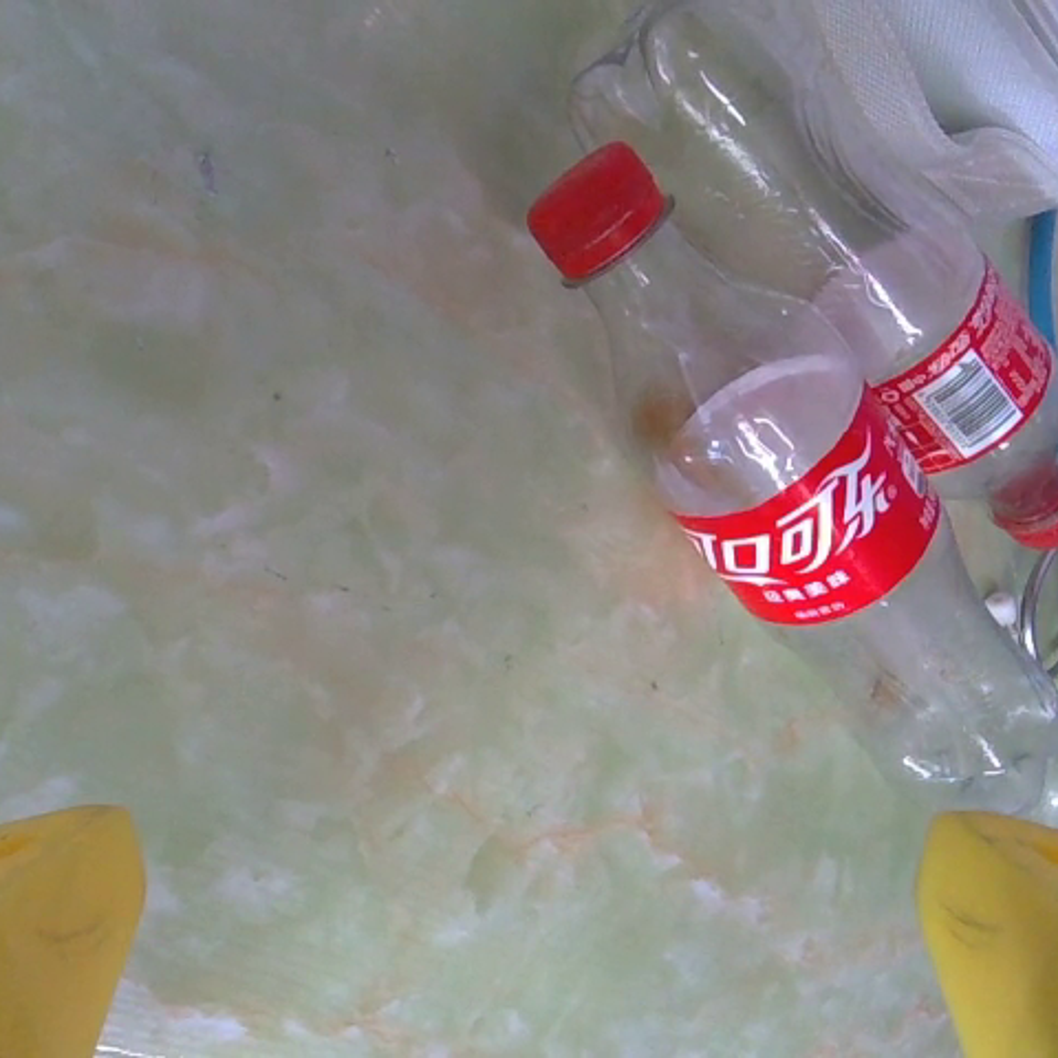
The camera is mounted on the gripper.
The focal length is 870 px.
If one person said the bottle near 790,479 is left of the red cap near 602,203 and another said the red cap near 602,203 is left of the bottle near 790,479, which claim would be right, the first claim or the second claim?
the second claim
The arm must reach the red cap near 602,203, starting from the bottle near 790,479; which direction across the image is that, left or right?
left
